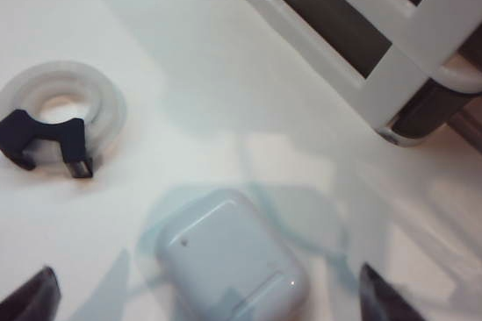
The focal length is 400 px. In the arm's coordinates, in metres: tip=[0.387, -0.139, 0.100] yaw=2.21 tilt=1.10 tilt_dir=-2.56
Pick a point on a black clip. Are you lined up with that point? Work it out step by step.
Black clip: pixel (17, 129)
Spot straight below the gripper: (201, 312)
Gap right in the picture ≈ -0.078 m
Gap up in the picture ≈ 0.063 m
Picture right, in the arm's axes = (cos(yaw), sin(yaw)) = (cos(2.21), sin(2.21)) = (-0.597, 0.803)
Picture up, in the arm's axes = (-sin(yaw), cos(yaw)) = (-0.803, -0.597)
Move = gap right * picture right + gap up * picture up = -0.078 * (-0.597, 0.803) + 0.063 * (-0.803, -0.597) = (-0.004, -0.100) m
Goal = tip + move = (0.387, -0.139) + (-0.004, -0.100) = (0.383, -0.239) m
Length of the move = sqrt((-0.004)^2 + (-0.100)^2) = 0.100 m
Lined up (within 0.02 m)? 0.100 >= 0.02, so no
